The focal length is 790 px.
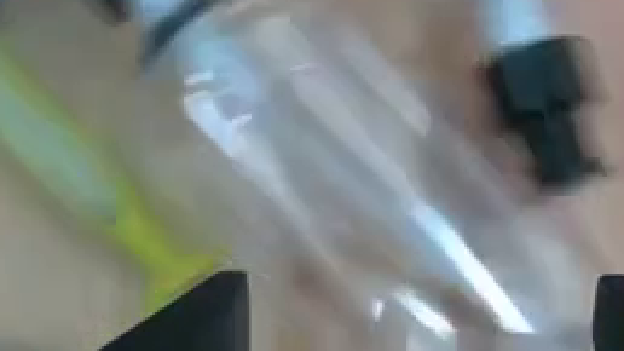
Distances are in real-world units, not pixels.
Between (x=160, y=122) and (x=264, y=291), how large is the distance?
61 mm

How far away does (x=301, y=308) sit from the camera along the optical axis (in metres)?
0.239

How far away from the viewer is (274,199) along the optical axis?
234 millimetres

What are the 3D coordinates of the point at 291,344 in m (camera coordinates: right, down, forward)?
(-0.006, 0.051, 0.238)

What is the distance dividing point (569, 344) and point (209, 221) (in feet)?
0.383

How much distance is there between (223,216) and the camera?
23.8 centimetres

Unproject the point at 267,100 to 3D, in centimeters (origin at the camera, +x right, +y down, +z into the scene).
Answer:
(-1.3, -2.2, 23.0)

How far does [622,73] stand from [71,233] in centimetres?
19.4

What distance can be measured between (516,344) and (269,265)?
0.255 ft

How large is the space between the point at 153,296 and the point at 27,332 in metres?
0.036

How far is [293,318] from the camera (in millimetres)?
240

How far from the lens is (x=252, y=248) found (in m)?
0.238

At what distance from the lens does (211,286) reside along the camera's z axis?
10.1 centimetres

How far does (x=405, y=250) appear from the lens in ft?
0.759

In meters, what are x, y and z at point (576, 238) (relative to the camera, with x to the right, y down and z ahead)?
(0.088, 0.021, 0.258)

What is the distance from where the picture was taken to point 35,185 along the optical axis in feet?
0.786

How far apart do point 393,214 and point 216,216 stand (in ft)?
0.174

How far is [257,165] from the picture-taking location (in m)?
0.233
